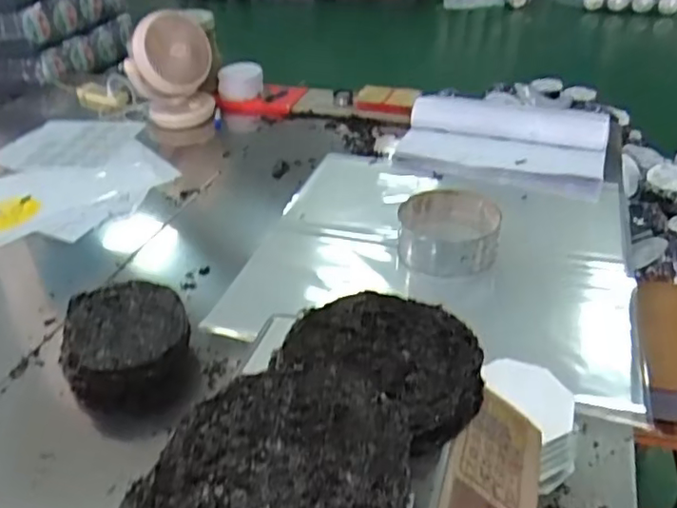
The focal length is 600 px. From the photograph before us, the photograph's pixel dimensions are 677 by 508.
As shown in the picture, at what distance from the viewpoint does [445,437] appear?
0.541 metres

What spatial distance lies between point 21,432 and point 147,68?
3.571ft

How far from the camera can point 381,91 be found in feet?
5.844

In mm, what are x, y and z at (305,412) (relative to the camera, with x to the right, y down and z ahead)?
(-28, 136, 516)

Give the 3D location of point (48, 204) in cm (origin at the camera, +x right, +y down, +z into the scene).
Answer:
(-68.7, -11.8, 139.9)

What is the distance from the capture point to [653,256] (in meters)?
1.864

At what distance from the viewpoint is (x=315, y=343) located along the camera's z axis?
2.049ft

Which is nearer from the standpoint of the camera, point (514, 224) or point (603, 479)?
point (603, 479)

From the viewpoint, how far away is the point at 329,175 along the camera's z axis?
142.8cm

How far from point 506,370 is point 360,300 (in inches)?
11.79

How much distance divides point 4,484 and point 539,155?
52.83 inches

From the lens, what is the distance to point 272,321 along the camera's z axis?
70.2 centimetres

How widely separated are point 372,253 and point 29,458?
722 millimetres

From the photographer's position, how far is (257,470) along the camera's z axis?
46.8cm

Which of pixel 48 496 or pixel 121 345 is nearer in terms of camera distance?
pixel 48 496

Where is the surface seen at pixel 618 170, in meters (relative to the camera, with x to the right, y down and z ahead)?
(0.741, -0.221, 1.593)

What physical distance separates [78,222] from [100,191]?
0.106 meters

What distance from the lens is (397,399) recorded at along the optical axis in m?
0.562

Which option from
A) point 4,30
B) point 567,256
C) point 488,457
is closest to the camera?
point 488,457

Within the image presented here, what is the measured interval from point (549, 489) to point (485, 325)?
416 mm

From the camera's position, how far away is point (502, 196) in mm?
1407

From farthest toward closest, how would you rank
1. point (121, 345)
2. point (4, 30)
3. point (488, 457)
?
point (4, 30) > point (121, 345) > point (488, 457)
